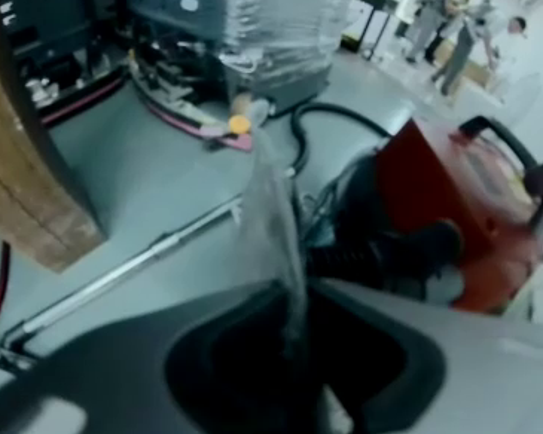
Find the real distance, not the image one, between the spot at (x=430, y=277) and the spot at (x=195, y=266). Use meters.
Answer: 0.443m
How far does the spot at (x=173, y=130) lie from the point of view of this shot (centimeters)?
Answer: 66.3cm
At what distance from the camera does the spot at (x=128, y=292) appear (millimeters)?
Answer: 431mm
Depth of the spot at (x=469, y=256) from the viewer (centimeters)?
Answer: 12.1cm
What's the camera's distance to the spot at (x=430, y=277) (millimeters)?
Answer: 131mm
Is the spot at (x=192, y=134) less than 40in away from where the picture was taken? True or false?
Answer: True
